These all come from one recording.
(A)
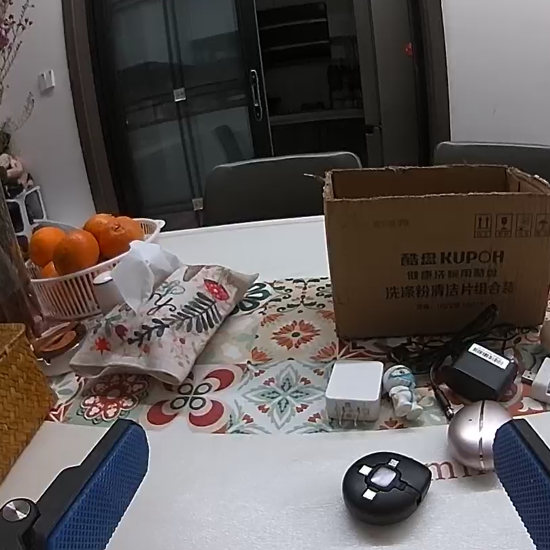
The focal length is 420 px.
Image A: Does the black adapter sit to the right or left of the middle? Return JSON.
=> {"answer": "right"}
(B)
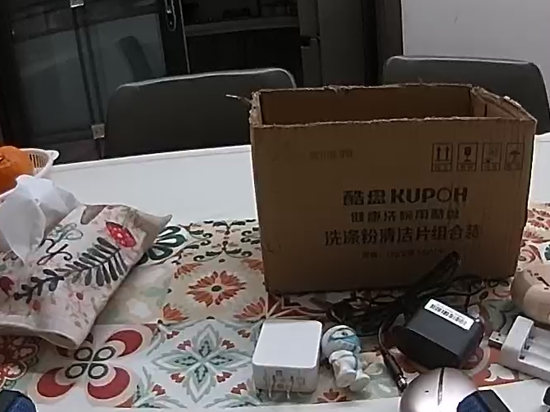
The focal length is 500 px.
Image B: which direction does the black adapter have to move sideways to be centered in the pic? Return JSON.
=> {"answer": "left"}
